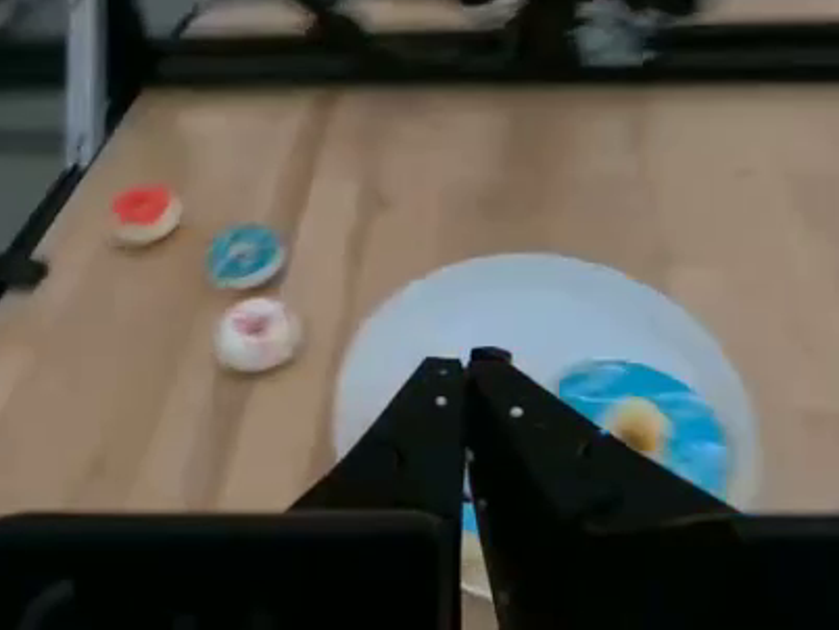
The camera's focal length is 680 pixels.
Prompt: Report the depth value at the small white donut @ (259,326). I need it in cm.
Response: 39.9 centimeters

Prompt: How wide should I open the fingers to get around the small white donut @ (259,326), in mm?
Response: 49 millimeters

